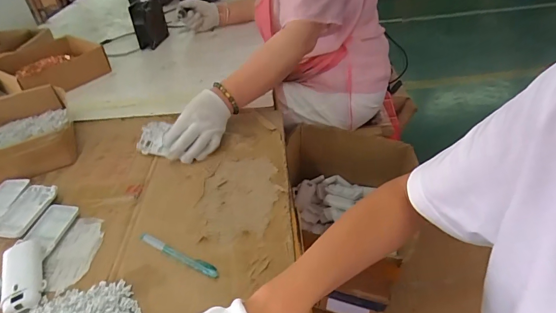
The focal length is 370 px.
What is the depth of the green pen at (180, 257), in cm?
47.7
